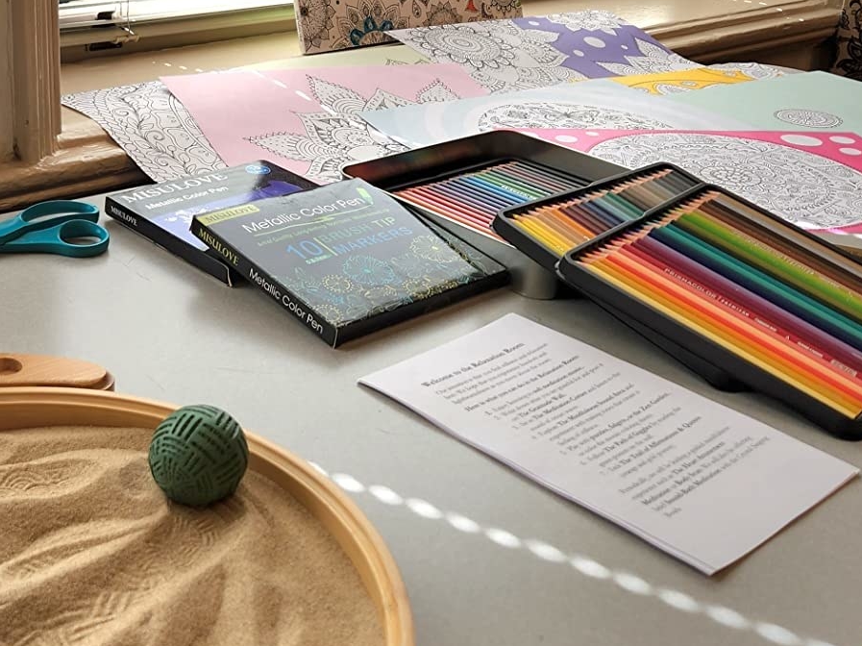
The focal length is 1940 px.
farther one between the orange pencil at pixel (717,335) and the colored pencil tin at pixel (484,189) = the colored pencil tin
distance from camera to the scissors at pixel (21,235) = 123.8 centimeters
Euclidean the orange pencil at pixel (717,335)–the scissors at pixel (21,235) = 43.7 centimeters
